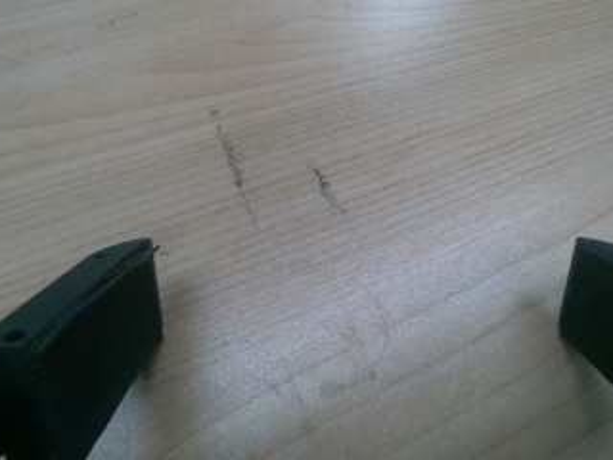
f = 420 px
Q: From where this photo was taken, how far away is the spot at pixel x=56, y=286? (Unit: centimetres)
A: Roughly 6.8 centimetres.
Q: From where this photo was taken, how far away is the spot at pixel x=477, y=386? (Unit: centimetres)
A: Roughly 9.0 centimetres.
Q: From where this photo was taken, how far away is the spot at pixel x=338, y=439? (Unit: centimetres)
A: Roughly 8.7 centimetres.
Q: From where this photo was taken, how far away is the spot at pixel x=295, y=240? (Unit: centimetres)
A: Roughly 10.7 centimetres.
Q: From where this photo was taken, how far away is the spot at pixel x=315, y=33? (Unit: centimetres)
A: Roughly 14.1 centimetres.
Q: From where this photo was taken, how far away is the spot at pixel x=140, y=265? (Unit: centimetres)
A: Roughly 7.9 centimetres.
